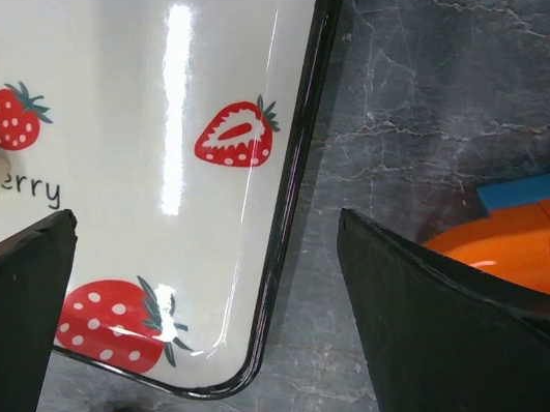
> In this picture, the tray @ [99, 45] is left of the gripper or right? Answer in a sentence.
Compared with the jaws, the tray is off to the left.
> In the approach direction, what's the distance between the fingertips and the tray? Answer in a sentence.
Along the gripper's pointing direction, the tray lies ahead of the fingertips by 9.2cm.
